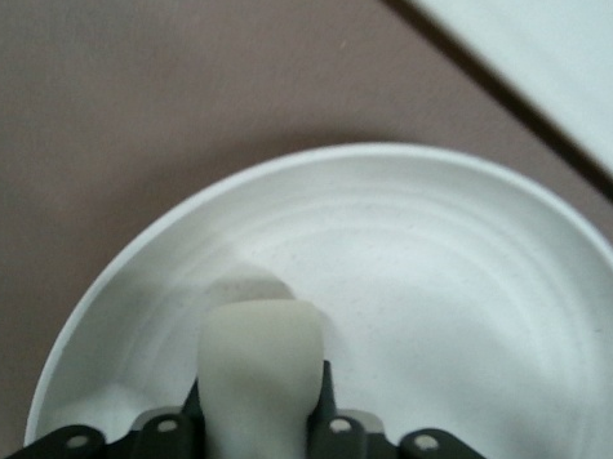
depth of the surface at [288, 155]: 156 mm
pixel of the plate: [461, 280]
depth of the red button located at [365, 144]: No red button in this image
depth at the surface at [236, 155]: 154 mm
